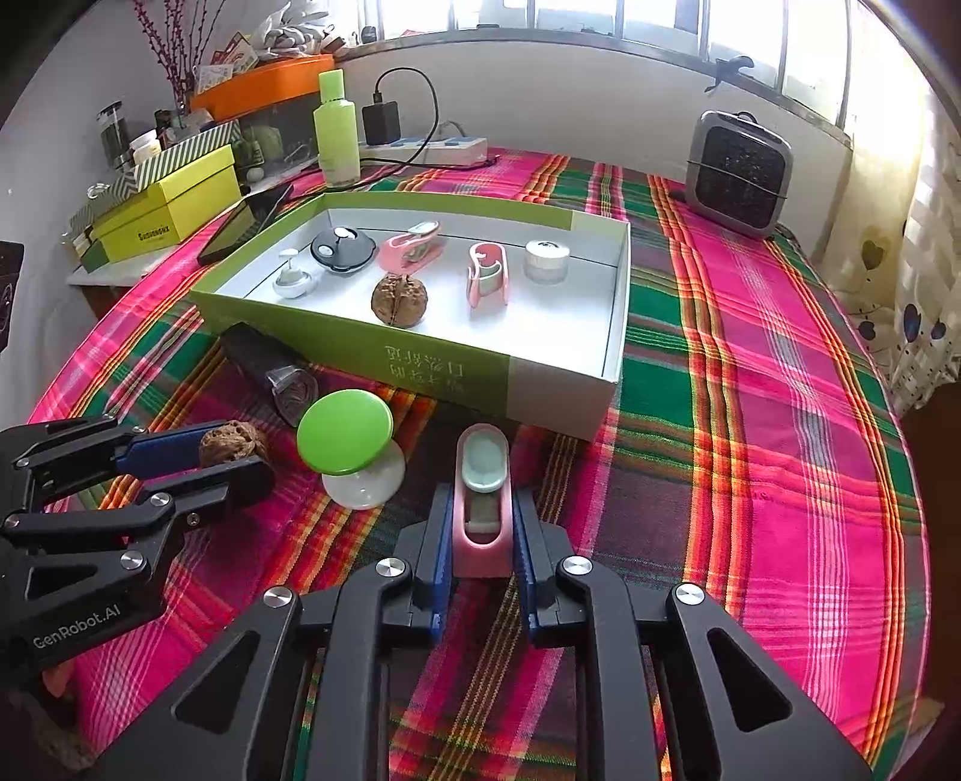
Q1. Using top-left origin pixel coordinates, which of the pink clip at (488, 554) or the grey heater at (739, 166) has the minimum vertical coordinate?
A1. the grey heater

Q2. Suppose you tipped the photo onto its side so its top edge faced right. Which of the grey heater or the pink clip would sit nearer the left edge?
A2. the pink clip

Q3. If this shot were displayed unmirrored, unlike a selfie preview, is the grey heater on the right or left of the pink clip?
A3. right

Q4. To crop the grey heater out of this picture while leaving the pink clip in, which edge, right or left, should the crop come from?
A4. right

Q5. If both were identical tools, which would look smaller to this wrist camera, the grey heater or the pink clip?
A5. the grey heater

Q6. Which border of the frame, left or right, lies nearest the pink-and-green plaid cloth at (745, 465)?
A6. right

